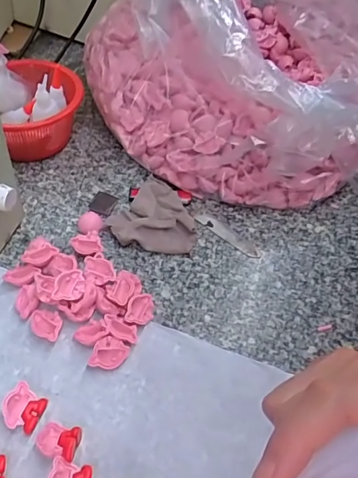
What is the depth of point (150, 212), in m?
0.522
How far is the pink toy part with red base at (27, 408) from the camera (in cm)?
38.9
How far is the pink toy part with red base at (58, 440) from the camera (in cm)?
37.3
